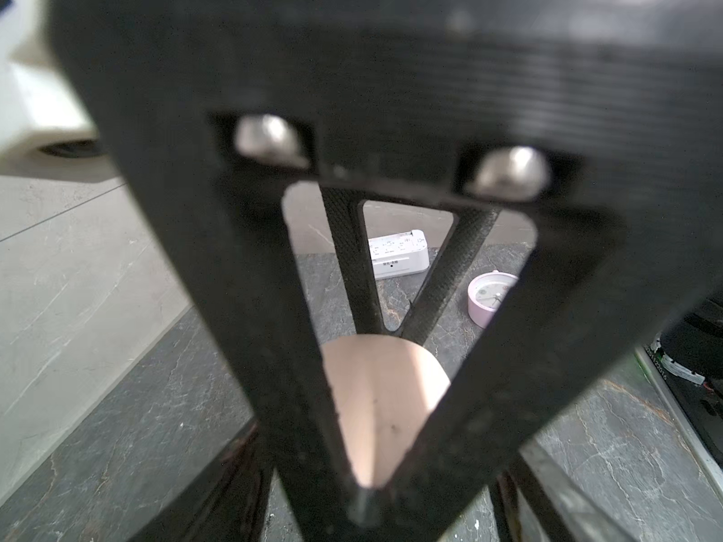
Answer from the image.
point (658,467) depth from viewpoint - 0.26 metres
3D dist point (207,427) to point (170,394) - 0.10 metres
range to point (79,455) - 0.41 metres
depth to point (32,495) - 0.38 metres
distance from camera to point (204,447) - 0.38 metres
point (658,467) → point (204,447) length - 0.46 metres
